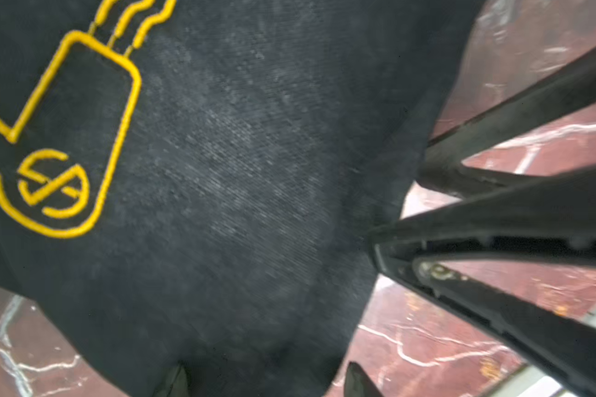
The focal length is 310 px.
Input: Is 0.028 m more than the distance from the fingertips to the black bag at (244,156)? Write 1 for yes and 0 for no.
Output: 0
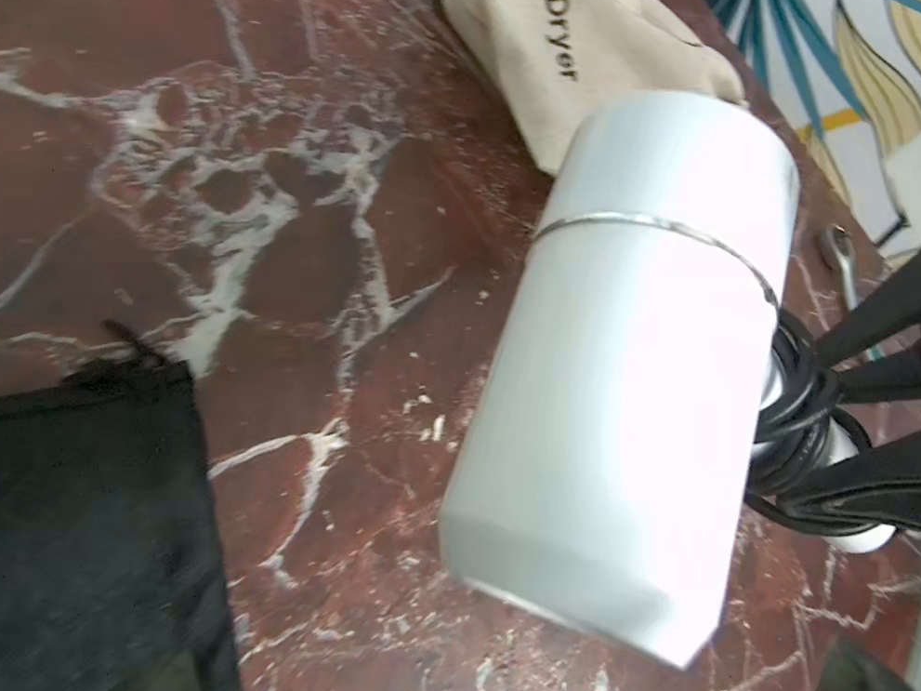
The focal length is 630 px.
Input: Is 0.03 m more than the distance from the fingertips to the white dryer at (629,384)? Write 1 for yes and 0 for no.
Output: 0
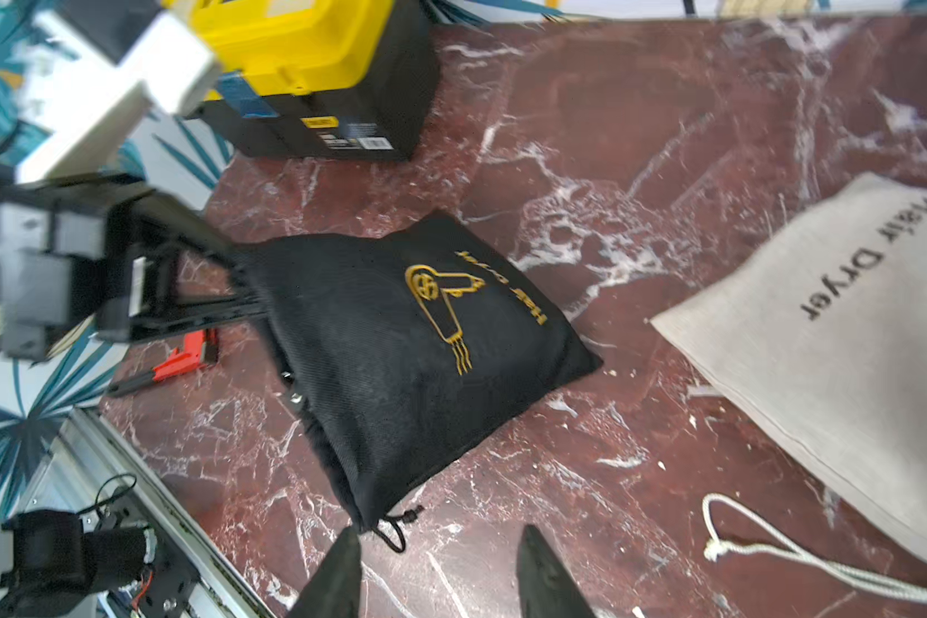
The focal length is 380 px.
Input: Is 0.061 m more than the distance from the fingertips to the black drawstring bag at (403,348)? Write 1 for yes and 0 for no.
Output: 0
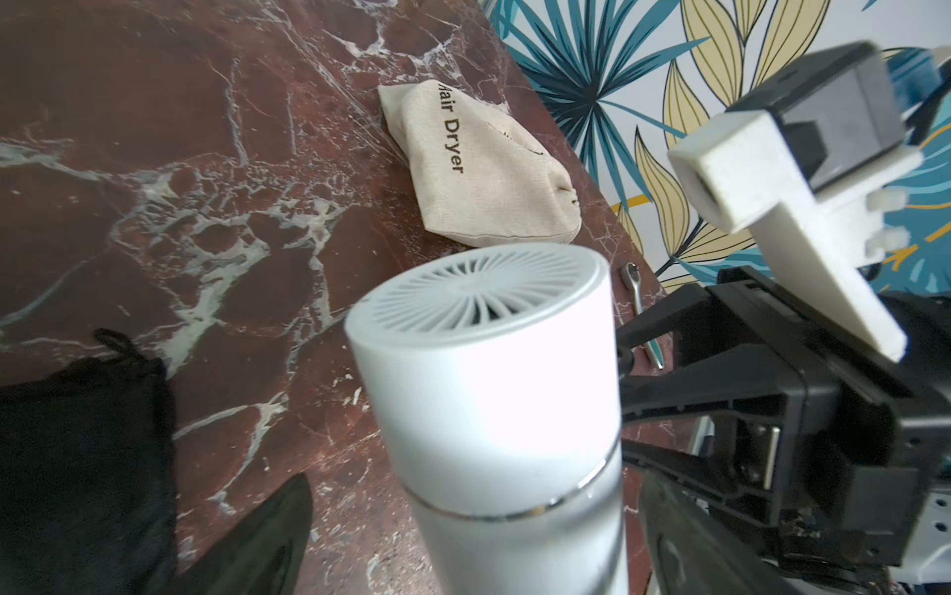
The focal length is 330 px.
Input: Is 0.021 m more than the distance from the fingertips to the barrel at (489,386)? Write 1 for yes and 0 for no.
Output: 0
